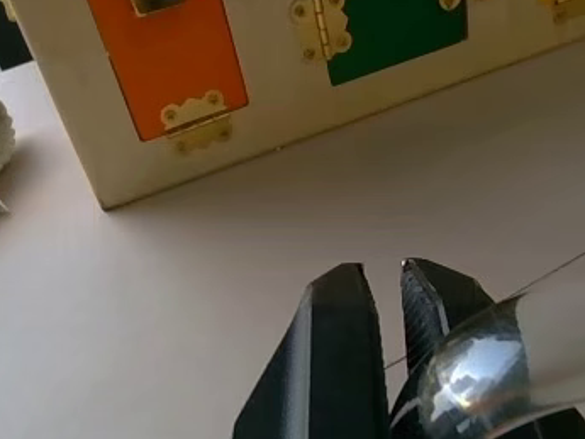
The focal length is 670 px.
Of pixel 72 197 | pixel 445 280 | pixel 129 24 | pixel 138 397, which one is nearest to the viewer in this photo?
pixel 445 280

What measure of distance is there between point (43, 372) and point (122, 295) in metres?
0.038

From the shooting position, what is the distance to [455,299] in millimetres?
81

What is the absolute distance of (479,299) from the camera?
8.1 cm

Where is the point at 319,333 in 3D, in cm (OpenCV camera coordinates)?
(0.3, 1.2, 7.3)

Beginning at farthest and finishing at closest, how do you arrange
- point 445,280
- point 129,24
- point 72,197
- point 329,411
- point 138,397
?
point 72,197 > point 129,24 > point 138,397 > point 445,280 > point 329,411

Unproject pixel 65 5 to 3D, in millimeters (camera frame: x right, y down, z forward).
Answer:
(-81, -76, 242)

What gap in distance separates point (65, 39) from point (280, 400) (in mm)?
216

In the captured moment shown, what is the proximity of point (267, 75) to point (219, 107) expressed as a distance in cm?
2.4

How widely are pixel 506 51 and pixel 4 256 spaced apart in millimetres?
245

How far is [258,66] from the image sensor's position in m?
0.279

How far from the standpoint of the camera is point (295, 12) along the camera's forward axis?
27.2cm

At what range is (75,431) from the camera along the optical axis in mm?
196

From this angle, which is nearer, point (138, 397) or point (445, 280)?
point (445, 280)

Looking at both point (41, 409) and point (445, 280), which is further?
point (41, 409)

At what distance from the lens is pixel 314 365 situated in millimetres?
68

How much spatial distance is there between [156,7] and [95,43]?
2.6 centimetres

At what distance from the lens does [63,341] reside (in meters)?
0.230

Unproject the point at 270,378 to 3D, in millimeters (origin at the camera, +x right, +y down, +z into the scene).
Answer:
(-2, 17, 71)

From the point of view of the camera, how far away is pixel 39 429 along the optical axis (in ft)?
0.656

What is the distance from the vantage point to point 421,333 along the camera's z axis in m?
0.080

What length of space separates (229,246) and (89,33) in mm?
94

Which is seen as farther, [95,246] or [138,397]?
[95,246]
